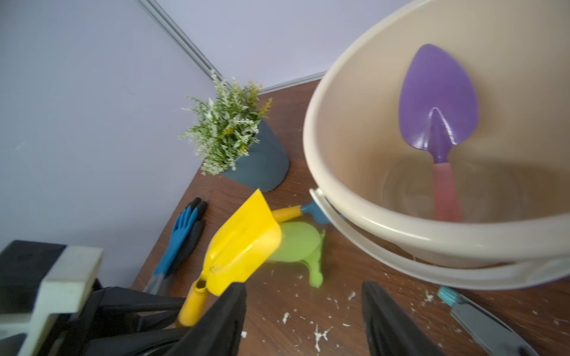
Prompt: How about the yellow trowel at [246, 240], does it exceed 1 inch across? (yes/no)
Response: Yes.

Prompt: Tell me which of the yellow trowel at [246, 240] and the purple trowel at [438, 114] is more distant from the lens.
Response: The purple trowel.

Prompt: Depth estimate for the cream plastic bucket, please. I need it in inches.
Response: 6 inches.

